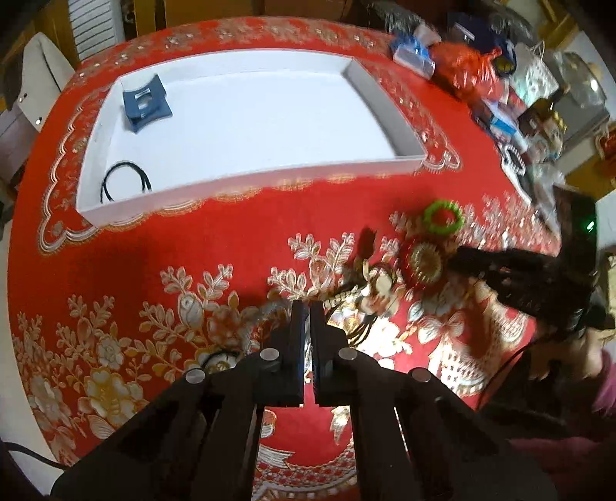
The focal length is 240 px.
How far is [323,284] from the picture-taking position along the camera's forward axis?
7.22 inches

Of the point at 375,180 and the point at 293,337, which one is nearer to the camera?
the point at 293,337

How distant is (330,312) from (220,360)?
9.0cm

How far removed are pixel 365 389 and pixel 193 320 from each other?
132mm

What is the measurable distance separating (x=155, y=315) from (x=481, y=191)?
1.436ft

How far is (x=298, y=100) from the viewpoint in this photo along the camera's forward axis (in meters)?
0.245

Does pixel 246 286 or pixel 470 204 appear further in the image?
pixel 470 204

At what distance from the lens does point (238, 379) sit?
7.0 cm

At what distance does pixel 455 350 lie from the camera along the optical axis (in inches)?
7.61

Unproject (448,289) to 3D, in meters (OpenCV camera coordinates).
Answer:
(0.150, 0.039, 0.213)

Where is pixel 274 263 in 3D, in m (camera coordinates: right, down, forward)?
(-0.023, 0.009, 0.179)

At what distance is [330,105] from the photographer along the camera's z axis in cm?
25.5

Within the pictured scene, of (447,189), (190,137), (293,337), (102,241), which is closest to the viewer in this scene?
(293,337)

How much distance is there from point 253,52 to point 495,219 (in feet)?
1.392

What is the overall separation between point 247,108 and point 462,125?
420mm

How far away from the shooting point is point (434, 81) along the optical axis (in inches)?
15.92

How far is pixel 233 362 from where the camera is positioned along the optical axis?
14.9 centimetres

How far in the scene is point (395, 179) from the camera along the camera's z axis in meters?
0.240

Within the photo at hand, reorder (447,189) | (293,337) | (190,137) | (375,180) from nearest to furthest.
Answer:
(293,337), (190,137), (375,180), (447,189)

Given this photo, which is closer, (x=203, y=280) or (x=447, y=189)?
(x=203, y=280)

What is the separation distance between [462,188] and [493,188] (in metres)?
0.115

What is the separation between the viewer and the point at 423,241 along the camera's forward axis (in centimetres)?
22.2

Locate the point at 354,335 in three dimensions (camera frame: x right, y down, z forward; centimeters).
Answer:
(3.9, 6.6, 17.6)
